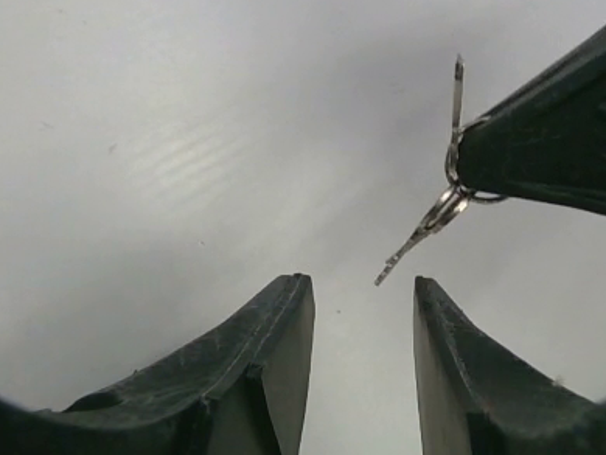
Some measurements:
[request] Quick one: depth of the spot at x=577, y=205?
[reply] ~13.7 cm
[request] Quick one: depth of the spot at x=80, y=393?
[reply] ~20.5 cm
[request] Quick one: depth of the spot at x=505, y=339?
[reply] ~31.6 cm
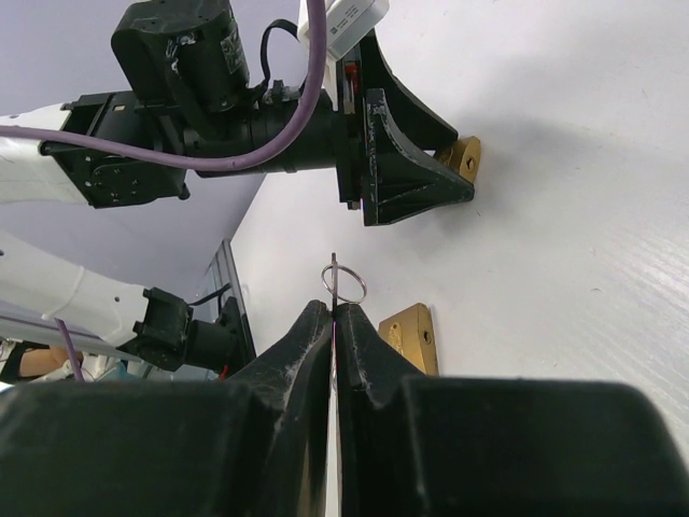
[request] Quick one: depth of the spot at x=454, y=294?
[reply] ~30.8 cm
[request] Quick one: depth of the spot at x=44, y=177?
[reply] ~29.3 cm
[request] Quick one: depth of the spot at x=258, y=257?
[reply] ~65.3 cm
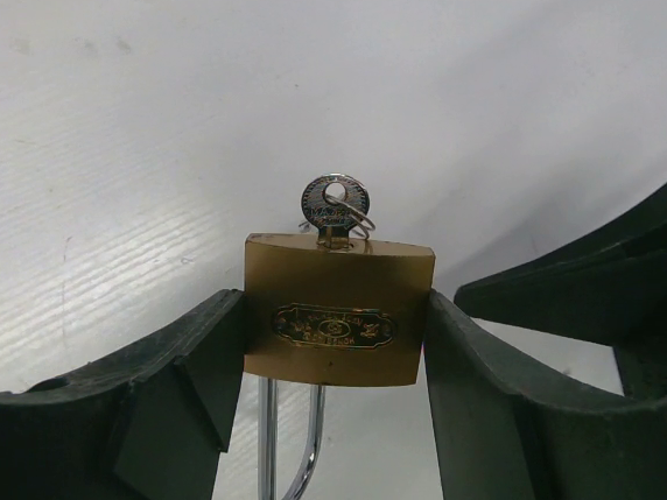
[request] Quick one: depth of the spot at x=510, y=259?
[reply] ~30.0 cm
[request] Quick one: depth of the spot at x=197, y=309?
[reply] ~12.2 cm
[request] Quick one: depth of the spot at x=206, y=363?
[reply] ~10.5 cm
